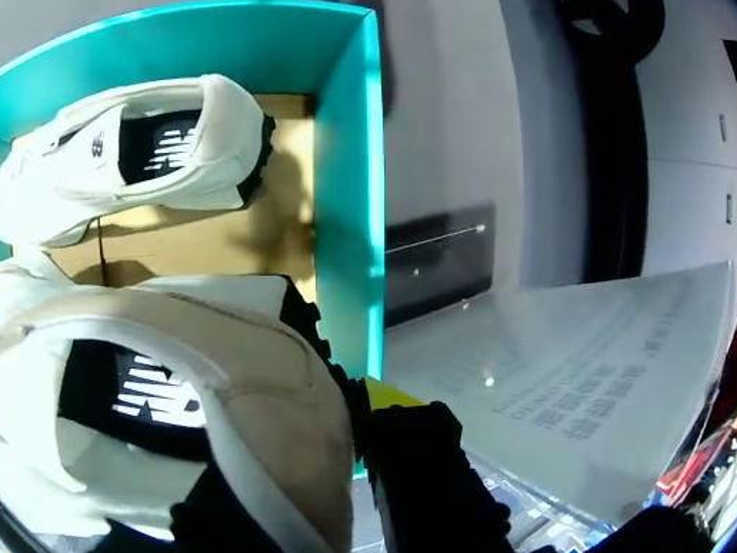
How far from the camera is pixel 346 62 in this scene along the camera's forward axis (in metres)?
0.15

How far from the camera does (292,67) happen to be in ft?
0.58

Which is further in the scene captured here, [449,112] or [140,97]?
[449,112]

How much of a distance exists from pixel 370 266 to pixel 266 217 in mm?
144

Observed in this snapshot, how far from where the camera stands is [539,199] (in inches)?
14.92

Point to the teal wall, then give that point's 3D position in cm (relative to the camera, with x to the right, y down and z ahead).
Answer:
(363, 185), at (-0.2, -4.5, 14.6)

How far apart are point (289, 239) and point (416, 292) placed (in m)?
0.15

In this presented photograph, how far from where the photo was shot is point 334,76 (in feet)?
0.57

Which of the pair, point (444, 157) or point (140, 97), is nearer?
point (140, 97)

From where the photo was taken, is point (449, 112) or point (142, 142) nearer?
point (142, 142)

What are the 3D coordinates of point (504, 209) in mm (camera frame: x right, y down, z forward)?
(176, -84, 354)

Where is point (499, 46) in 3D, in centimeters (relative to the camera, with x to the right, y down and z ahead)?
(19.0, -31.9, 30.3)

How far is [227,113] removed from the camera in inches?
4.64

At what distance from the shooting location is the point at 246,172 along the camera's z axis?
0.590 feet

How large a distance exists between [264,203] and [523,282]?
1.159 ft

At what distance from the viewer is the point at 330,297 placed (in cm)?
22.9

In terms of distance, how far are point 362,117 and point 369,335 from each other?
4.42 inches

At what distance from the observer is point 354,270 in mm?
169
